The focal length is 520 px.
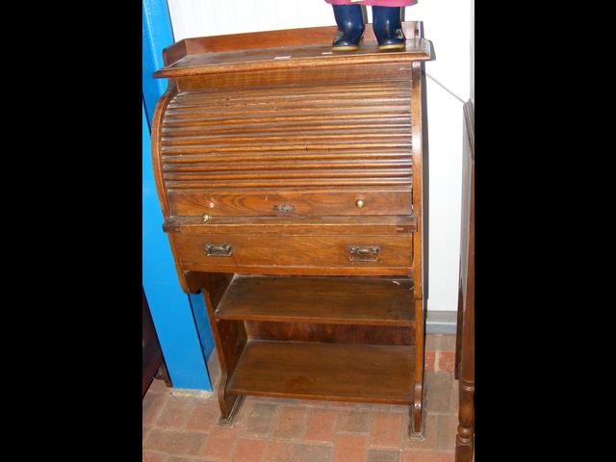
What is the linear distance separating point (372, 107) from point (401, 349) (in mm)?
1321

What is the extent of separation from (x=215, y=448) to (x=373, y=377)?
0.81 metres

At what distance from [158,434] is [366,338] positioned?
3.70 ft

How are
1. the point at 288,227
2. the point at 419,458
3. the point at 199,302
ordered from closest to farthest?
the point at 288,227, the point at 419,458, the point at 199,302

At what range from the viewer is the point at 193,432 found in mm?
2543

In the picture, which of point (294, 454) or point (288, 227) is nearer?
point (288, 227)

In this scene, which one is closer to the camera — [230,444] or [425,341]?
[230,444]

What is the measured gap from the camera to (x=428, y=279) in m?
2.83

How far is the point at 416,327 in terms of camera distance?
2.17 m

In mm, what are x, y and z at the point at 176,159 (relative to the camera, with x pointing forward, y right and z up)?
(1962, -493, 269)

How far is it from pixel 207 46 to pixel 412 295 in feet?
4.67

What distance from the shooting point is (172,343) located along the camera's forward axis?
2.63m

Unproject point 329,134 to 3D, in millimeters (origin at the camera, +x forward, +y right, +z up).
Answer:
(1850, 77, 342)

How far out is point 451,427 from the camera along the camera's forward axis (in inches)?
95.1

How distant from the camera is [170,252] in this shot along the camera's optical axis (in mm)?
2377

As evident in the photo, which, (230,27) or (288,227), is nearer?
(288,227)

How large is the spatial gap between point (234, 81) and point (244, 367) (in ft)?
4.61

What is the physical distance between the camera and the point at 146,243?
236cm

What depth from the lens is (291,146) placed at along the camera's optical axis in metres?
1.87

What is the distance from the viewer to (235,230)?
198 centimetres

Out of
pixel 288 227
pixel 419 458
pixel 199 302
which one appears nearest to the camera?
pixel 288 227

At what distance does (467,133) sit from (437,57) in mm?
491

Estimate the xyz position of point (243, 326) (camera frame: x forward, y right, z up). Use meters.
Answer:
(2.75, -0.34, -0.50)
